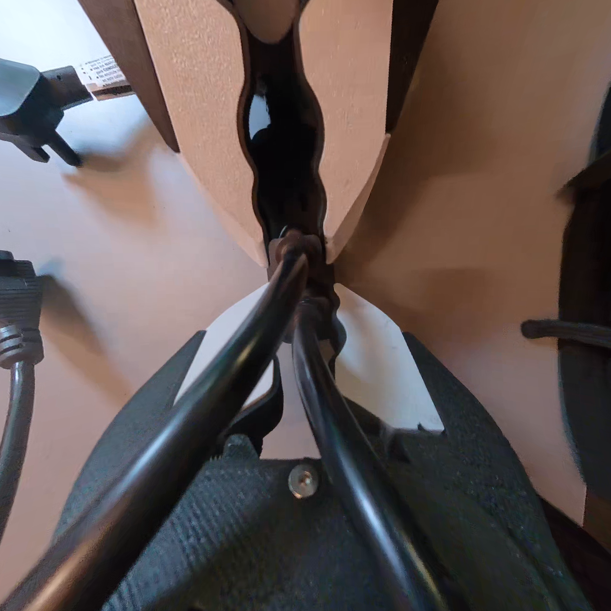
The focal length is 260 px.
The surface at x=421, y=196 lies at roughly 6.5 inches from the camera.
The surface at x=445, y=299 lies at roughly 6.9 inches from the camera.
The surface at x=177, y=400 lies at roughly 2.7 inches from the camera.
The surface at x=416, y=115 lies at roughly 6.2 inches from the camera.
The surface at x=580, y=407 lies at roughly 6.9 inches from the camera.
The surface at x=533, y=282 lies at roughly 6.8 inches from the camera.
